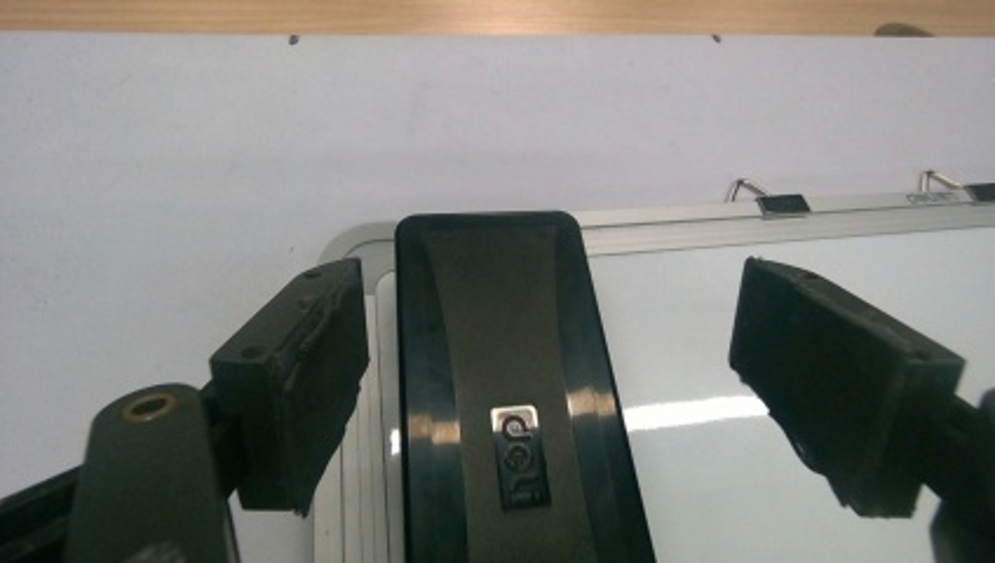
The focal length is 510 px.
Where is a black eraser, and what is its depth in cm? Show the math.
Pixel: (510, 388)
Edge pixels: (401, 392), (613, 385)
Apparent span = √((613 - 401)² + (392 - 385)²) = 212 px
Actual span ≈ 4.7 cm
Depth = focal length × actual span / apparent span = 510 × 4.7 / 212 = 11.3 cm
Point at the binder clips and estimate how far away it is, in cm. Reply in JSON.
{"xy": [782, 205], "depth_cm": 18.2}
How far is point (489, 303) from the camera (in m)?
0.123
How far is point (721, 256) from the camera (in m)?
0.173
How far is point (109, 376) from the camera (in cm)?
14.2
